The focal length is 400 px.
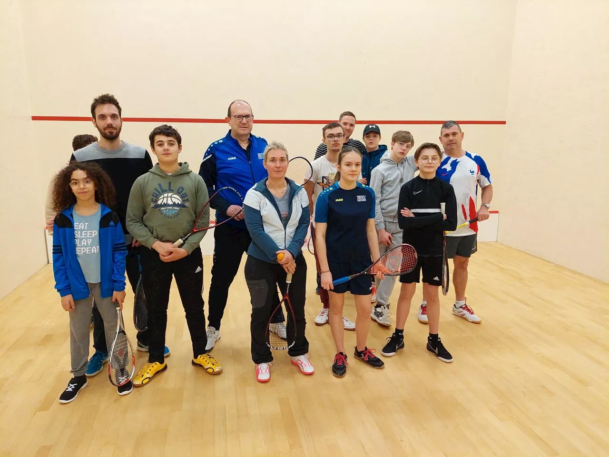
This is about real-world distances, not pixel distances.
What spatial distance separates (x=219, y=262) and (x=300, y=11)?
3332mm

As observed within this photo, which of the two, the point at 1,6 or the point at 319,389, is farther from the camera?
the point at 1,6

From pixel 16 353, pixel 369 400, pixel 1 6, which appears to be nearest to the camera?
pixel 369 400

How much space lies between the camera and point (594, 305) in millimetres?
3209

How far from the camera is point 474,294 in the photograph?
341 cm

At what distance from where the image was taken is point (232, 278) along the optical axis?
2453mm

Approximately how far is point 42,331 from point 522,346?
10.4 feet

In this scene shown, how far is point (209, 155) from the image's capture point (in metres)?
2.35

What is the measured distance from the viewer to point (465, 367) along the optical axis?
2312 mm

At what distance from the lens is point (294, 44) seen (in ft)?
14.8

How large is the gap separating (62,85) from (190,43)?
1.40 metres

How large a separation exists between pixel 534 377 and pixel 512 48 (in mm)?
4246

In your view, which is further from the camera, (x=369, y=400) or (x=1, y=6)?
(x=1, y=6)

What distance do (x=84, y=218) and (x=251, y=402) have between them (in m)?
1.20

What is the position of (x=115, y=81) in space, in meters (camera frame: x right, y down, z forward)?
(-2.01, -1.56, 4.28)

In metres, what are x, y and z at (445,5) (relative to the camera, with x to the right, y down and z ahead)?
(1.65, -2.60, 4.70)

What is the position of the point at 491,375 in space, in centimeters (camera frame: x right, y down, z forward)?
(104, 82, 223)

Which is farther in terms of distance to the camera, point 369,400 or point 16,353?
point 16,353

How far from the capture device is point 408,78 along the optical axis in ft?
15.8

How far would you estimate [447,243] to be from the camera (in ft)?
9.18

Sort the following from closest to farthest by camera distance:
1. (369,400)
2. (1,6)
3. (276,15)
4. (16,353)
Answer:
1. (369,400)
2. (16,353)
3. (1,6)
4. (276,15)

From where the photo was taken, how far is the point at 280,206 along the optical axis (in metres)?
2.04

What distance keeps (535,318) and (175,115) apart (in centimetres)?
396
